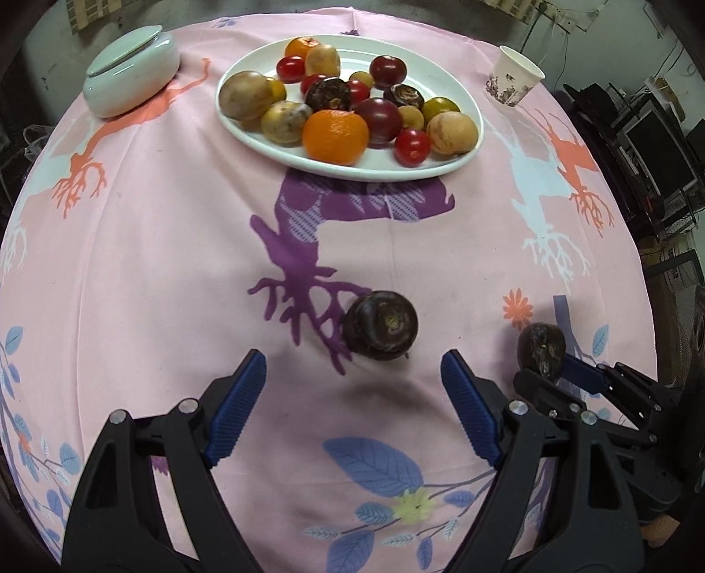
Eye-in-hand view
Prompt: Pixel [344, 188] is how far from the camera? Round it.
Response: About 20 centimeters

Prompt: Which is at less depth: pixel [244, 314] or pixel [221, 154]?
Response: Pixel [244, 314]

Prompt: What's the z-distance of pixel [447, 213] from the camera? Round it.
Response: About 20 centimeters

